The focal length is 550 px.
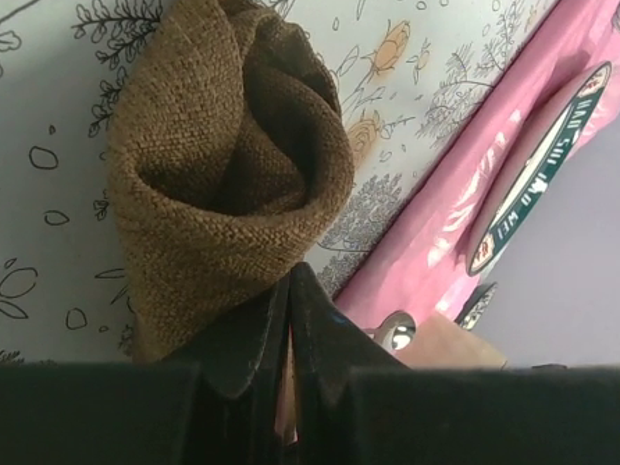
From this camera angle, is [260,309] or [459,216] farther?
[459,216]

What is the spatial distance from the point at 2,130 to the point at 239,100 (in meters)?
0.042

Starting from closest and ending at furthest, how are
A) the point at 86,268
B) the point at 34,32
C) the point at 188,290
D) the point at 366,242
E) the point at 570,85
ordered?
the point at 34,32, the point at 188,290, the point at 86,268, the point at 366,242, the point at 570,85

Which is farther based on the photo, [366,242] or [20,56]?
[366,242]

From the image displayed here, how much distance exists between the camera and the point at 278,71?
0.382ft

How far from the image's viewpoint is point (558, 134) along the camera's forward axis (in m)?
0.498

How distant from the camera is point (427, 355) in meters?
0.486

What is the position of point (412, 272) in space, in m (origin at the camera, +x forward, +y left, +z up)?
(0.381, -0.070, -0.027)

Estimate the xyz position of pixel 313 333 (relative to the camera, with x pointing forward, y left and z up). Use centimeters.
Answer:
(9.1, -0.1, -1.7)

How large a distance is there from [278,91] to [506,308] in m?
0.826

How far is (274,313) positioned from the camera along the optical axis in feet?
0.333

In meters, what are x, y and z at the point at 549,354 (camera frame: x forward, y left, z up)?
(0.840, -0.362, -0.183)

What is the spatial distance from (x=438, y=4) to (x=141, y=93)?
0.133 m

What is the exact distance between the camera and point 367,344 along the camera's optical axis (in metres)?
0.088

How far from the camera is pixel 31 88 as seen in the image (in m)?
0.088

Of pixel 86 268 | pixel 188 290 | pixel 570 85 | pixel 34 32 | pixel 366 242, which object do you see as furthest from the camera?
pixel 570 85

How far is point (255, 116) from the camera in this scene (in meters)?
0.116

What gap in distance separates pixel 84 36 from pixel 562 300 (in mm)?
859

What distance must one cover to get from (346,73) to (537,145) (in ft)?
0.772

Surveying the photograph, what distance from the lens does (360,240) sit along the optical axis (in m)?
0.267

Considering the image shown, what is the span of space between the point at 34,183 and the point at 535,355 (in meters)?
0.870

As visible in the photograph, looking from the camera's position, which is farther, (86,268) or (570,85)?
(570,85)

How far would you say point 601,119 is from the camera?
1.933 feet
